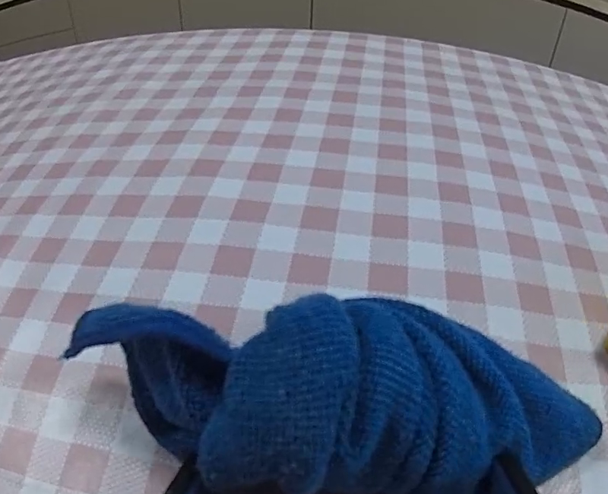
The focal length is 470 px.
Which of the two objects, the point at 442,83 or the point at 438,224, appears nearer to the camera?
the point at 438,224

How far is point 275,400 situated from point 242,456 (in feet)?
0.047

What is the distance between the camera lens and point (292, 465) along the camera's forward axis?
85 mm

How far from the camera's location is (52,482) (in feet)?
0.371

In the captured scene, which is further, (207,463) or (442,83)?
(442,83)

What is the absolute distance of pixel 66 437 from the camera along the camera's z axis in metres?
0.124

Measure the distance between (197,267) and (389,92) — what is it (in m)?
0.177

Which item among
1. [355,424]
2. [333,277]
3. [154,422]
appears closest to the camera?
[355,424]

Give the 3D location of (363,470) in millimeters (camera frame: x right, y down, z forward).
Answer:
(12, 47, 90)

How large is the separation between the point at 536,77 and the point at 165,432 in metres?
0.362

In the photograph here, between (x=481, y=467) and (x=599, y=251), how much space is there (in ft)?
0.461

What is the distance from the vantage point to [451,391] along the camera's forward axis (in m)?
0.093

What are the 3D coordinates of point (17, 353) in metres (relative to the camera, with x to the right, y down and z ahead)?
(-0.108, 0.034, 0.147)

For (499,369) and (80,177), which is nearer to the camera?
(499,369)

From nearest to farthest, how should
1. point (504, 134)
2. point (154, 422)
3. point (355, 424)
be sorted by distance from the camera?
point (355, 424), point (154, 422), point (504, 134)

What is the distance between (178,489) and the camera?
0.090 metres

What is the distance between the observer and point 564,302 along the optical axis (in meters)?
0.161

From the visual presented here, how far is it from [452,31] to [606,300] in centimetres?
136.3

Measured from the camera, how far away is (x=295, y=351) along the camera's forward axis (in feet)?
0.296

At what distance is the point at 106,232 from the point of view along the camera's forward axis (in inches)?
7.49

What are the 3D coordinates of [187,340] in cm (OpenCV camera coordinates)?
(-2.6, 2.0, 9.8)

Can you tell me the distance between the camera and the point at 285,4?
1.328m

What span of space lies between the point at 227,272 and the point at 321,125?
114 millimetres
